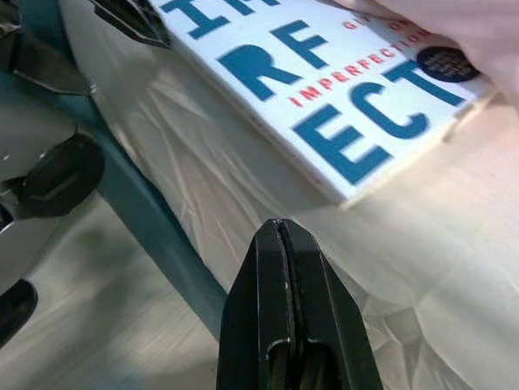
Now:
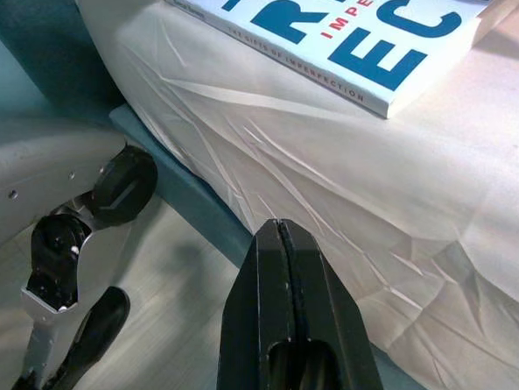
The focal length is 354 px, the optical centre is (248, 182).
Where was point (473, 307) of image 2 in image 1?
[410, 368]
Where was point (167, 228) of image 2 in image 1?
[97, 224]
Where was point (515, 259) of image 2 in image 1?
[461, 334]
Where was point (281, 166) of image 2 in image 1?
[249, 196]
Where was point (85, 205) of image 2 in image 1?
[11, 189]
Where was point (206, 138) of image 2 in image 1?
[170, 147]
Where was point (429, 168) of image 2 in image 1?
[401, 235]
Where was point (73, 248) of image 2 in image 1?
out of view
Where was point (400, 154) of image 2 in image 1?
[376, 216]
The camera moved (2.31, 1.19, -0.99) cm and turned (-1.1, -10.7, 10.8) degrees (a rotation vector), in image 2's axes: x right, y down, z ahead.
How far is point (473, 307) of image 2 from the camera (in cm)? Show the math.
Match in image 1: (410, 368)
Lens distortion: small
Without the rotation = (410, 368) rotated by (1.1, 10.7, -10.8) degrees = (533, 338)
Disparity in x = 533 - 473 = 60 px
Pixels from centre = 533 - 248 = 285 px
Depth = (focal length * move right - pixels from centre * move ahead) / disparity = (354 * 2.31 - 285 * (-0.99)) / 60 = (817.74 - (-282.15)) / 60 = 1099.89 / 60 = 18.3 cm
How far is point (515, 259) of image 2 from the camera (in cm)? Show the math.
Match in image 1: (461, 334)
Lens distortion: small
Without the rotation = (461, 334) rotated by (1.1, 10.7, -10.8) degrees = (591, 293)
Disparity in x = 591 - 515 = 76 px
Pixels from centre = 591 - 248 = 343 px
Depth = (focal length * move right - pixels from centre * move ahead) / disparity = (354 * 2.31 - 343 * (-0.99)) / 76 = (817.74 - (-339.57)) / 76 = 1157.31 / 76 = 15.2 cm
